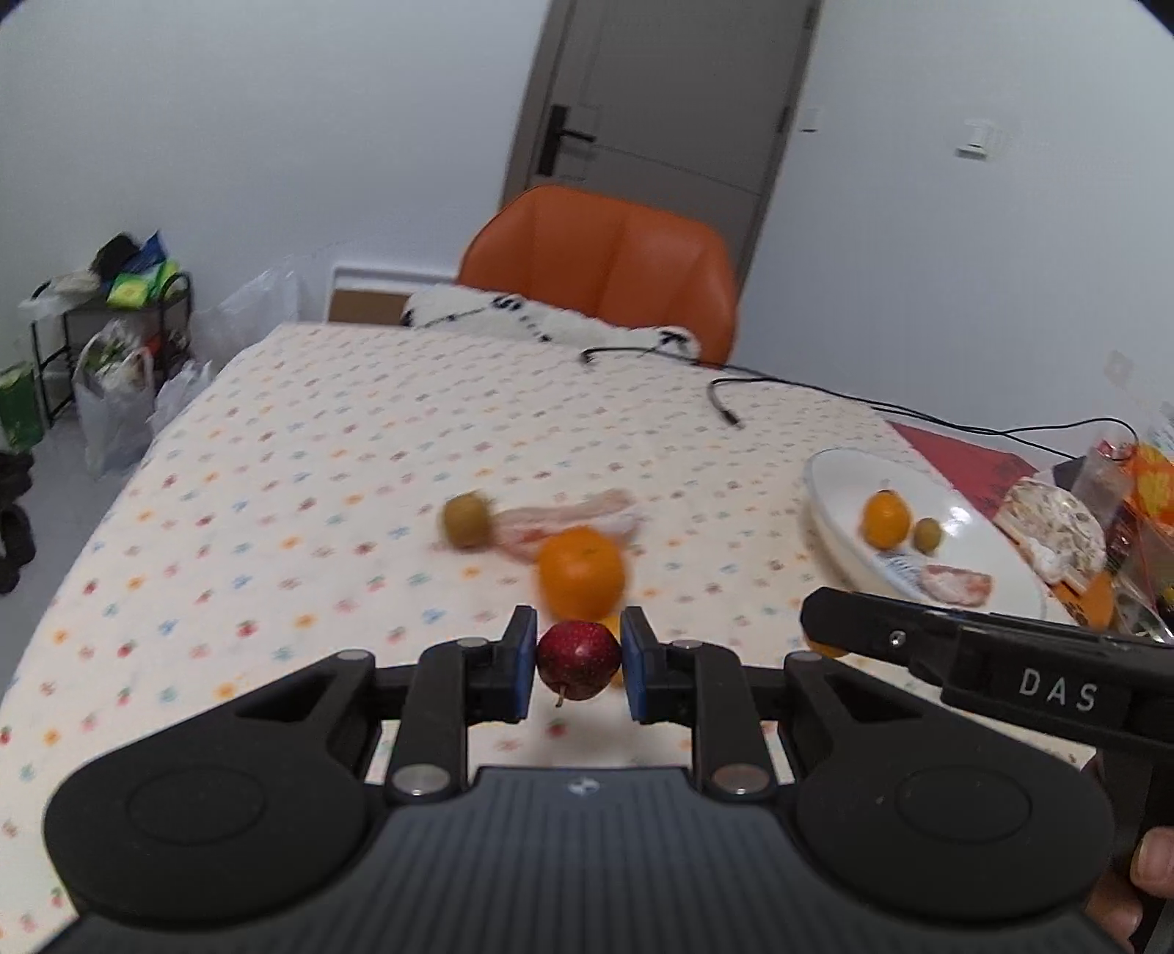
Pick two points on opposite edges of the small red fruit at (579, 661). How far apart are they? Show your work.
Real span ≈ 2.1 cm
Opposite edges: (579, 621), (579, 701)
Span in pixels = 701 − 621 = 80 px
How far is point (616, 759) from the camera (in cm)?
18.0
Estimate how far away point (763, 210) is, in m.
1.630
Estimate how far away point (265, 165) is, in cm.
122.0
